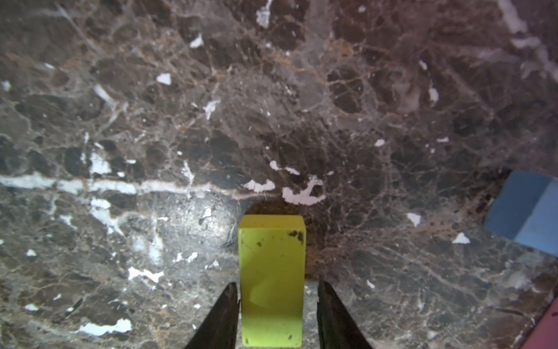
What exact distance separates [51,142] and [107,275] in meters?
0.068

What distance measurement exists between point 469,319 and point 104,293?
0.204m

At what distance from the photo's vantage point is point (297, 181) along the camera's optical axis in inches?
3.69

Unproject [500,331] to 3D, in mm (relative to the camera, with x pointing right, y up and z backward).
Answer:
(128, -81, -111)

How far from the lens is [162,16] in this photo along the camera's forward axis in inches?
3.14

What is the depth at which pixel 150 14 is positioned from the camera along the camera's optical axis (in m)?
0.080

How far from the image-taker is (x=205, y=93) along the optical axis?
86 mm

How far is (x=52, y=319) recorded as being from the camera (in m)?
0.113

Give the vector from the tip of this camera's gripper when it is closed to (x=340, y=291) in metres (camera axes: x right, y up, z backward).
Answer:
(0.034, -0.006, -0.011)

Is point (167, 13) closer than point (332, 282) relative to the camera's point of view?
Yes

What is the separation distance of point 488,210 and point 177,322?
174 millimetres

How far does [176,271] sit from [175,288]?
0.034 ft

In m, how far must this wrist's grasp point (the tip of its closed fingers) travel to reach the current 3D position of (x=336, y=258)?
0.034

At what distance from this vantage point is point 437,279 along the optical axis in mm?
104

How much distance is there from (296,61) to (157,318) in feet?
0.477

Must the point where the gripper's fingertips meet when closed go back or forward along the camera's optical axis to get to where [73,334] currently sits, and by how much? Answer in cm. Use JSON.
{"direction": "forward", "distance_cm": 2.0}

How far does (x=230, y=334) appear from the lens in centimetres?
7.8

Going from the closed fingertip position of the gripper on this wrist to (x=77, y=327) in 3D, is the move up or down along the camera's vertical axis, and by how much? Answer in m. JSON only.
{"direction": "down", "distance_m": 0.030}

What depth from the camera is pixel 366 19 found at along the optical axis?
0.261 ft

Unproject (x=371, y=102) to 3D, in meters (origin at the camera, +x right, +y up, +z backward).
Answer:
(0.042, 0.031, -0.086)

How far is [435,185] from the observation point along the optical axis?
0.094 metres

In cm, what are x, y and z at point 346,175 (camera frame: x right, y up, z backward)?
(3.4, 0.1, -9.3)
